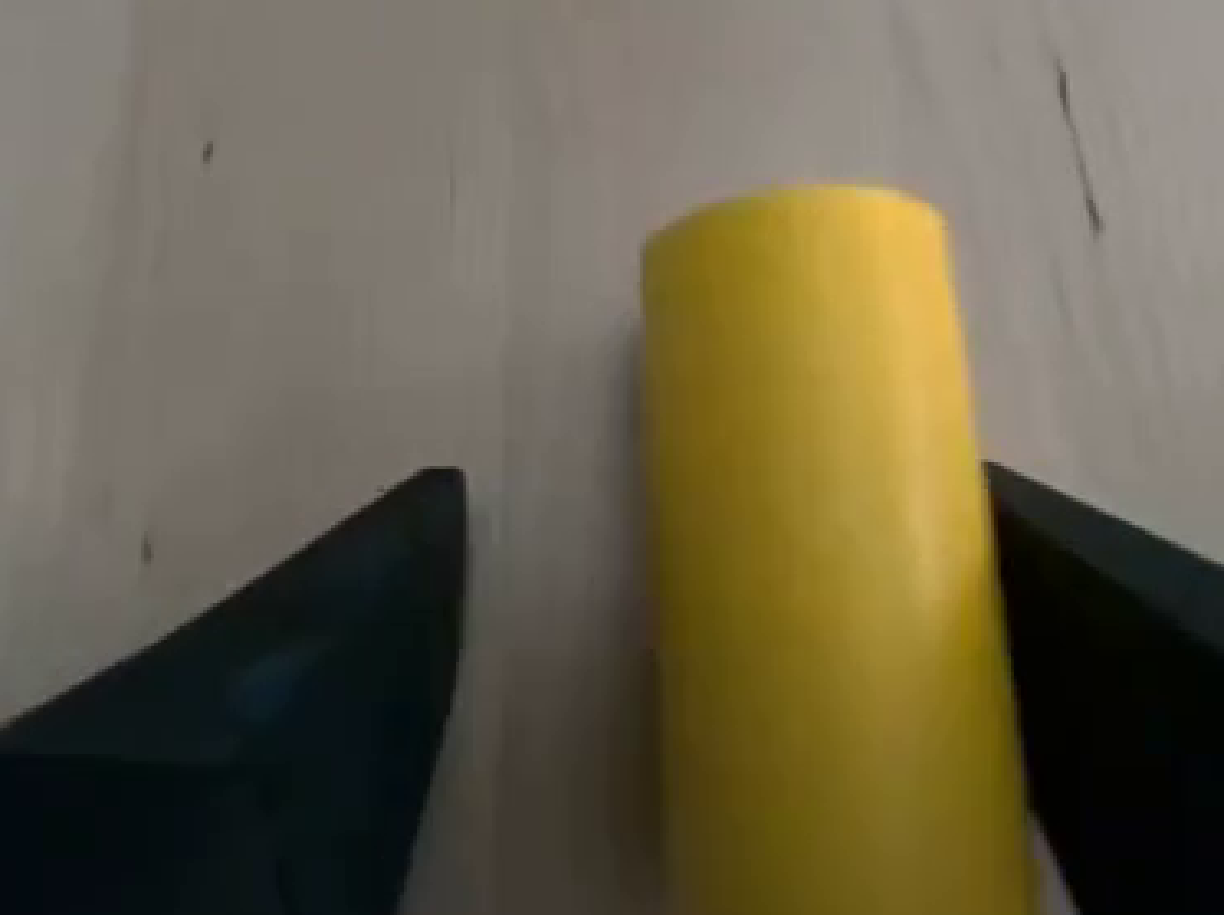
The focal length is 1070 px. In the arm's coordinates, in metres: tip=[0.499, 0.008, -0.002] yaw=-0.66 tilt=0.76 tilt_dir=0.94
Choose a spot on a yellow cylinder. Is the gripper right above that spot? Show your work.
Yellow cylinder: at (838, 719)
Where the gripper would land: (692, 519)
Offset right in the picture: about 0.007 m
Offset up in the picture: about -0.021 m
Picture right, in the arm's axes = (cos(yaw), sin(yaw)) = (cos(-0.66), sin(-0.66)) = (0.790, -0.613)
Picture up, in the arm's axes = (-sin(yaw), cos(yaw)) = (0.613, 0.790)
Move = offset right * picture right + offset up * picture up = 0.007 * (0.790, -0.613) + (-0.021) * (0.613, 0.790) = (-0.007, -0.021) m
Goal = tip + move = (0.499, 0.008) + (-0.007, -0.021) = (0.492, -0.013) m
Length of the move = sqrt((-0.007)^2 + (-0.021)^2) = 0.022 m
Lined up (within 0.02 m)? 0.022 >= 0.02, so no
